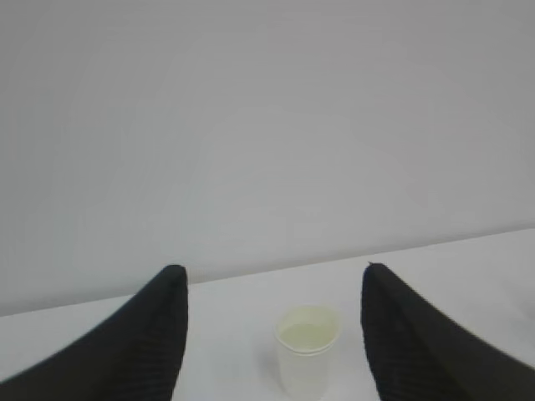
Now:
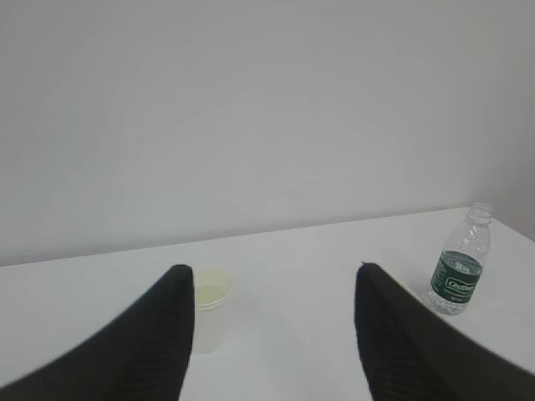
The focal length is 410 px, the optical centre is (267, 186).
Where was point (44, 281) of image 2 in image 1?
hidden
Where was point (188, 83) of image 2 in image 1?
[271, 104]
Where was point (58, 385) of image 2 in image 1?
on the gripper
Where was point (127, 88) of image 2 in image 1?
[210, 114]
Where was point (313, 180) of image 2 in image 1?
[404, 199]
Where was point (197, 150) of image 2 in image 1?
[281, 174]
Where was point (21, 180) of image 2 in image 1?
[110, 213]
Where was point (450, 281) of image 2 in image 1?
out of view
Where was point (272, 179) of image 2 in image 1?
[360, 199]
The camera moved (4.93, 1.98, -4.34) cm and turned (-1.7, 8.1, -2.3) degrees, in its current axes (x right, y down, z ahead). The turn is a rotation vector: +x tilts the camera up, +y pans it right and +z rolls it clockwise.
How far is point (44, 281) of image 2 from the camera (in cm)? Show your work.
Same point in image 1: hidden, so can't triangulate
Depth by eye ≈ 60.3 cm
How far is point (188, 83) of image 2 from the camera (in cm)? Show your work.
Same point in image 1: (271, 104)
Lens distortion: small
Without the rotation = (271, 104) rotated by (1.7, -8.1, 2.3) degrees = (216, 90)
Parallax in x = 216 − 188 = 28 px
Pixels from centre = 216 − 267 = -51 px
Depth = (focal length × move right − pixels from centre × move ahead) ÷ parallax = (410 × 4.93 − (-51) × (-4.34)) ÷ 28 = (2021.3 − 221.34) ÷ 28 = 1799.96 ÷ 28 = 64.3 cm
